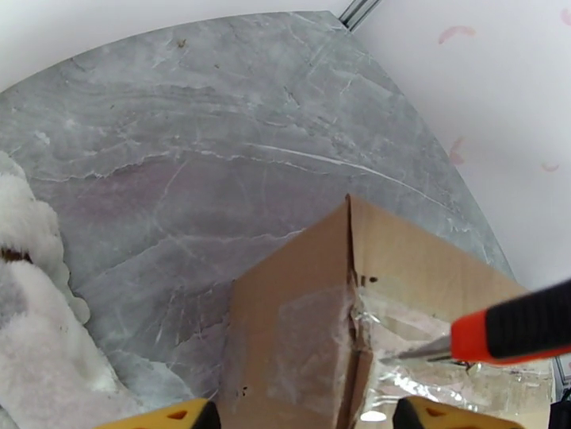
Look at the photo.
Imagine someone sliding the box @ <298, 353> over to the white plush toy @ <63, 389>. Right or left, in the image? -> left
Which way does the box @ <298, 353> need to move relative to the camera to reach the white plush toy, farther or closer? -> closer
